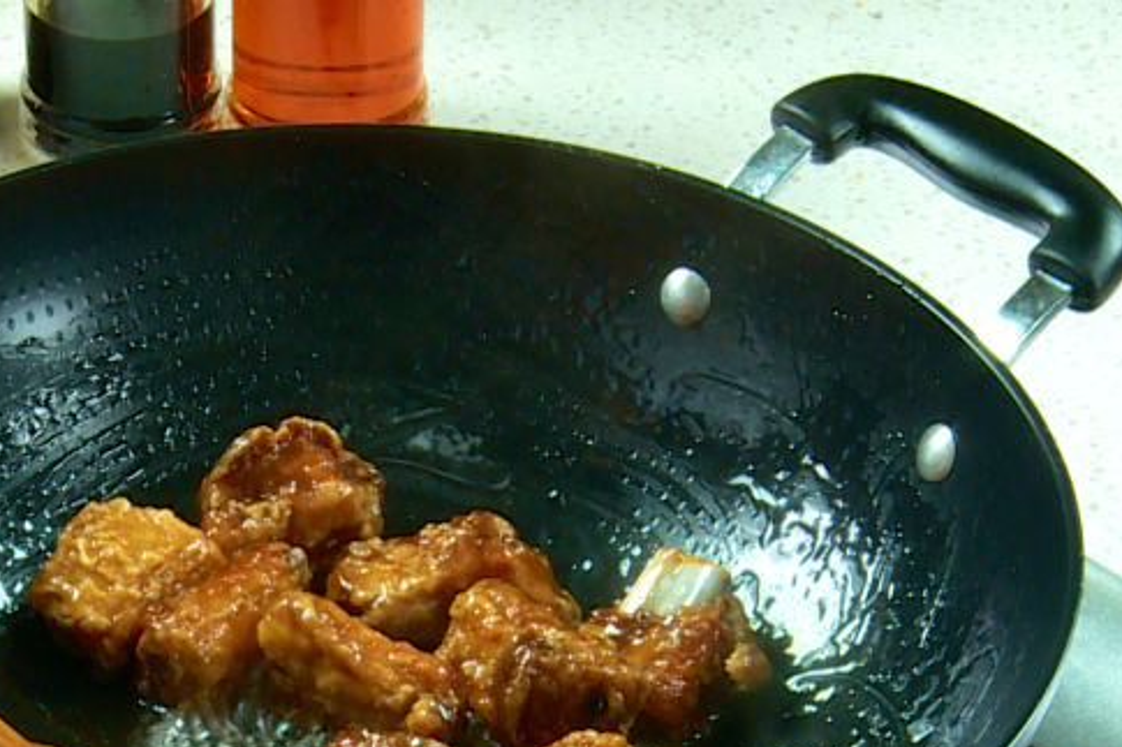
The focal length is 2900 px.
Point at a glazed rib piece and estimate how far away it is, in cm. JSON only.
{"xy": [440, 577], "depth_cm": 71.8}
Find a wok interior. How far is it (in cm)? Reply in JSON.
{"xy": [438, 396], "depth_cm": 78.5}
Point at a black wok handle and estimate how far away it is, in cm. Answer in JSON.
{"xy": [977, 172], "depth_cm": 71.5}
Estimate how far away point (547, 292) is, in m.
0.78
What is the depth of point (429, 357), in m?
0.79
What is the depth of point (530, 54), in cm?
92.8
